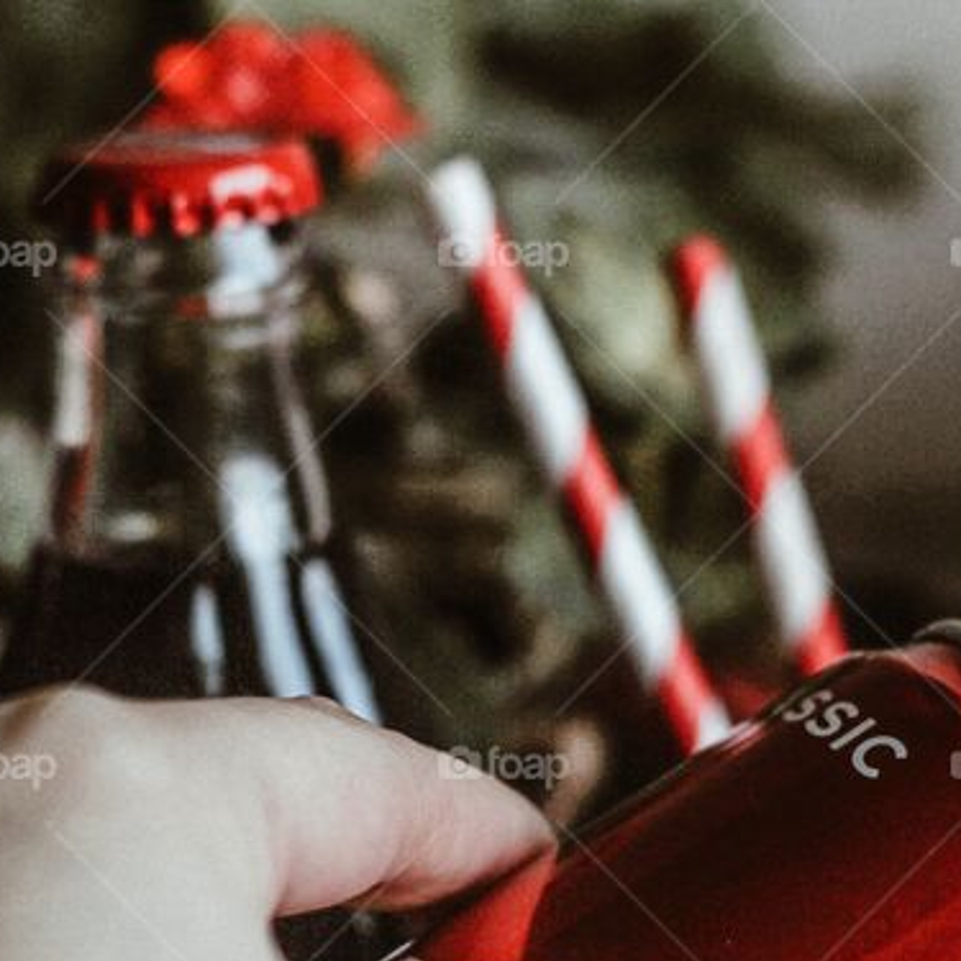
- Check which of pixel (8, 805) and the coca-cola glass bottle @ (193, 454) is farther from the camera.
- The coca-cola glass bottle @ (193, 454)
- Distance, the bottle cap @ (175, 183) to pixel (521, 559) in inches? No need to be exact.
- 5 inches
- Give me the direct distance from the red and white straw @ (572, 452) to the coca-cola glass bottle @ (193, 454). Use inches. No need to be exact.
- 2 inches
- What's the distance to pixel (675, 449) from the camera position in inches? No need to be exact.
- 20 inches
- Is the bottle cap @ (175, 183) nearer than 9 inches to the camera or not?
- No
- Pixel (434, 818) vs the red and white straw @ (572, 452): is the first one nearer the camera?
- Yes
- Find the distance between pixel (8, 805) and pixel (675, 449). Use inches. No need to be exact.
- 8 inches
